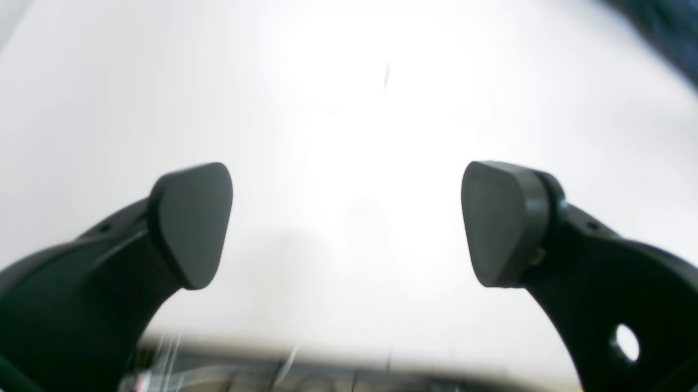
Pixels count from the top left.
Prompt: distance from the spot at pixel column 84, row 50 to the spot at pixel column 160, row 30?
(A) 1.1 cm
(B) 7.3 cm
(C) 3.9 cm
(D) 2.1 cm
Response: (B) 7.3 cm

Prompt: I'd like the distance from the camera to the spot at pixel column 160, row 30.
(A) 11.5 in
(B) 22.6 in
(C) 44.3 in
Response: (A) 11.5 in

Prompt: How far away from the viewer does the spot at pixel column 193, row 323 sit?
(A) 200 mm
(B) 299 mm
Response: (A) 200 mm

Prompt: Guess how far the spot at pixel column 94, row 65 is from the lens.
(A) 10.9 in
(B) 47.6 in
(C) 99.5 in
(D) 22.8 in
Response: (A) 10.9 in

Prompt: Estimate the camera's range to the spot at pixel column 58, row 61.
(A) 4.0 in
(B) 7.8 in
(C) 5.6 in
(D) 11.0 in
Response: (D) 11.0 in

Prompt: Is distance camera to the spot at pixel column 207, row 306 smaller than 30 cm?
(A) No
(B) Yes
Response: (B) Yes

